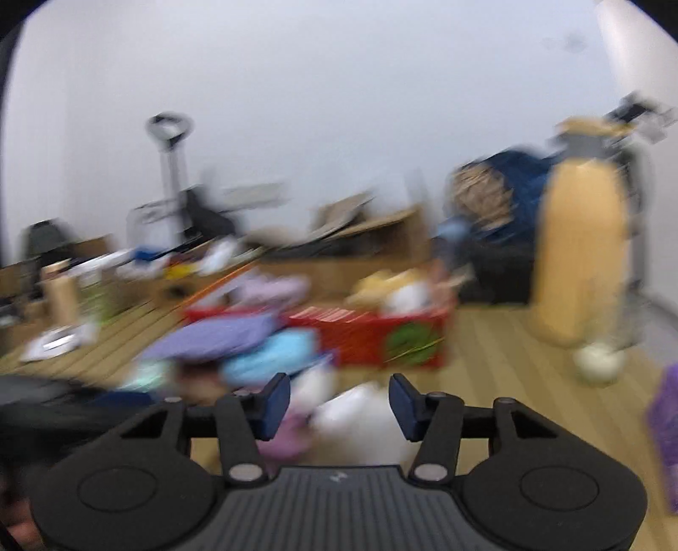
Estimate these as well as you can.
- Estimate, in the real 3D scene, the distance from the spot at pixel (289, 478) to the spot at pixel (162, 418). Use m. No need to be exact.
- 0.05 m
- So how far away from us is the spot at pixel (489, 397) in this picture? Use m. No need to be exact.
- 0.27 m
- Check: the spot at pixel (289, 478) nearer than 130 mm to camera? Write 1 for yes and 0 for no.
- 1
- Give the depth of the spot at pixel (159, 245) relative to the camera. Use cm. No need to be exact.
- 123 cm
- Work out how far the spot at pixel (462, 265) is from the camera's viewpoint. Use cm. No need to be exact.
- 62 cm
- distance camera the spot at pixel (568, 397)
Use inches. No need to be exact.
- 10 in
